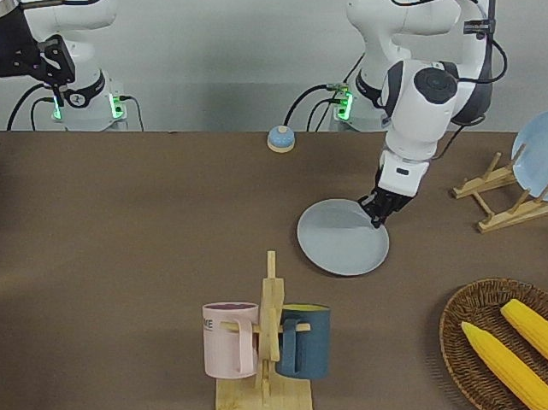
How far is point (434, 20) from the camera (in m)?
1.152
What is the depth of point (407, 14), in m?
1.151
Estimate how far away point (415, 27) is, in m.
1.171
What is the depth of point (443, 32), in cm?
118.1
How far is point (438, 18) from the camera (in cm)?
114.7
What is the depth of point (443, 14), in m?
1.141
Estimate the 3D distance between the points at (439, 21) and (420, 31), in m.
0.045
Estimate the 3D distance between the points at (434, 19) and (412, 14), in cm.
4.9
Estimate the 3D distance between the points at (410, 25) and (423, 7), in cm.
4.6
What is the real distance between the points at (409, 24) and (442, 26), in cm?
7.1
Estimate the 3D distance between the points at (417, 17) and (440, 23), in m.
0.054
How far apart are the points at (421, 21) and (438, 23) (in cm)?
3.8
